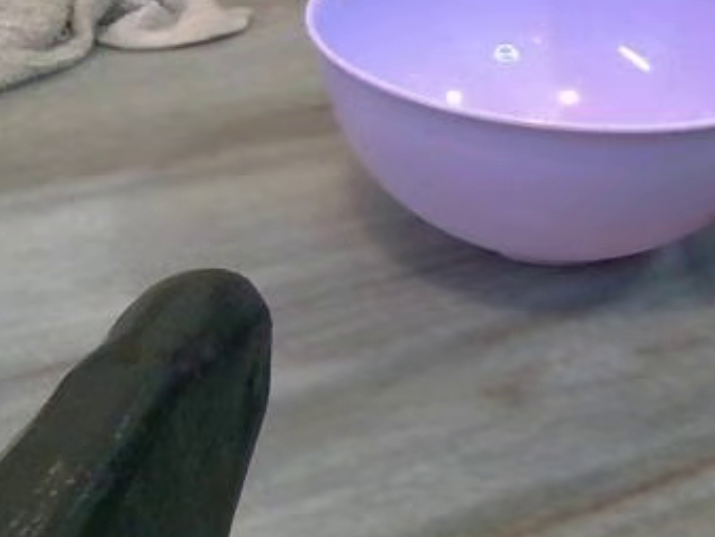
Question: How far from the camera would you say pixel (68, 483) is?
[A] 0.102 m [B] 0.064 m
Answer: B

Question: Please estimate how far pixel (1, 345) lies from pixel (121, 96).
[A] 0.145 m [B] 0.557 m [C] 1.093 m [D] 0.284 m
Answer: A

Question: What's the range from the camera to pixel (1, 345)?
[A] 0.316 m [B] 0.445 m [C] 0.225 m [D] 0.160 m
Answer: C

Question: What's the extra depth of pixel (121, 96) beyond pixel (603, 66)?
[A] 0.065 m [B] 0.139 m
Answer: A

